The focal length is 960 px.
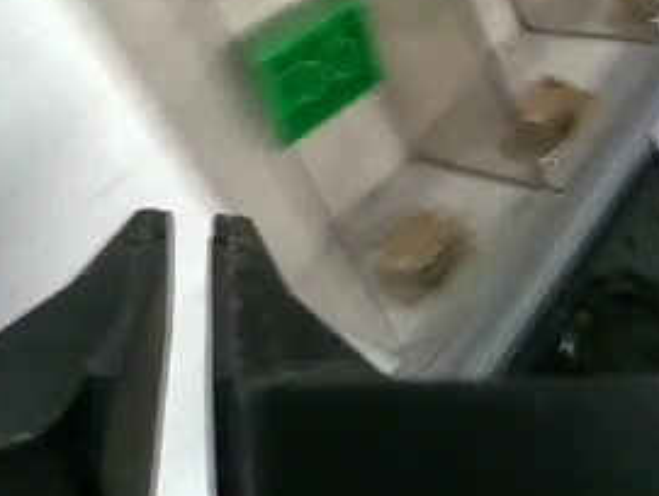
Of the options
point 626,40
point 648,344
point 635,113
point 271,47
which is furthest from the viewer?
point 635,113

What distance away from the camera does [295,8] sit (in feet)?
1.03

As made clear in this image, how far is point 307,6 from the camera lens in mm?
310

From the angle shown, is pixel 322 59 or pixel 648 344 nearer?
pixel 322 59

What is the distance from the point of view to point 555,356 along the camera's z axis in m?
0.46

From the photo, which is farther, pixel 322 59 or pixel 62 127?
pixel 322 59

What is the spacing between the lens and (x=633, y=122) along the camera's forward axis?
1.579 ft

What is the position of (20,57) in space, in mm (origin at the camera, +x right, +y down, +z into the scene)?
(-86, -53, 254)

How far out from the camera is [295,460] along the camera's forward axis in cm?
4.1

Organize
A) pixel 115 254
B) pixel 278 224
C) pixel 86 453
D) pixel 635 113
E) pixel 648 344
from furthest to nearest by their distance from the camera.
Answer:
pixel 635 113 > pixel 648 344 > pixel 278 224 > pixel 115 254 > pixel 86 453

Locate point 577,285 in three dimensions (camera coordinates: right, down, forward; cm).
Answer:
(11.4, 1.6, 46.4)

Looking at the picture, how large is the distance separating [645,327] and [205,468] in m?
0.21

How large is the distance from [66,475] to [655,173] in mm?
454

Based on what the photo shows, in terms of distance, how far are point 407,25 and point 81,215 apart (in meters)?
0.15

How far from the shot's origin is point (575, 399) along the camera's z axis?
0.119 feet

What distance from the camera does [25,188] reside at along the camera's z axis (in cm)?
26.6

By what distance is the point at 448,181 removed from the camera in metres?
0.36

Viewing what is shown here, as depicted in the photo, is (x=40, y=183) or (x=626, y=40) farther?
(x=626, y=40)

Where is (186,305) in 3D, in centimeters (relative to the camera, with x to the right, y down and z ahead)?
(-4.8, 1.9, 31.7)

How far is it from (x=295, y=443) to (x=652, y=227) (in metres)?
0.48

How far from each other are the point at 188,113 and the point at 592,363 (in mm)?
241

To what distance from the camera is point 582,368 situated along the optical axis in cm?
45.6
